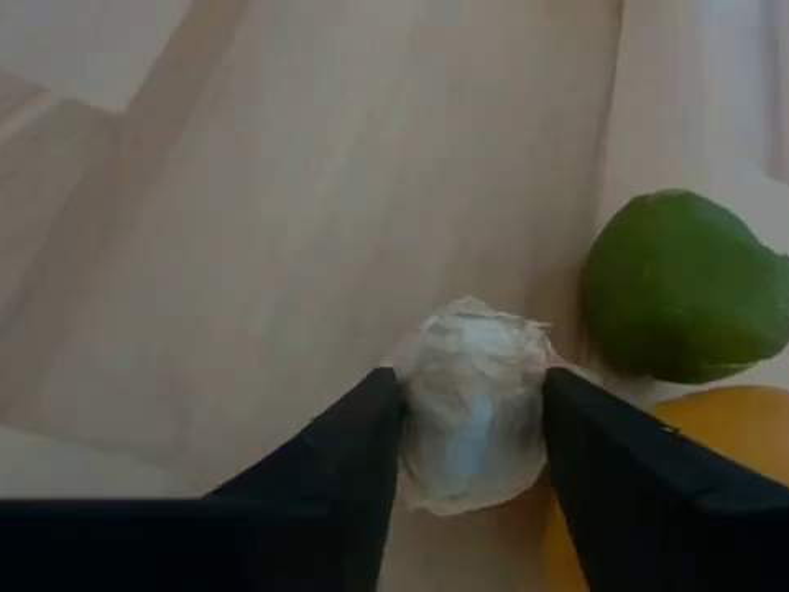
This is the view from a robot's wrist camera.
Sweeping a sheet leftward across the whole view, which ends up covered last: the orange at x=773, y=453 or the pale garlic-like bulb? Answer: the pale garlic-like bulb
Sweeping the pale garlic-like bulb away from the orange at x=773, y=453 means moving it which way in the image, left or right? Answer: left
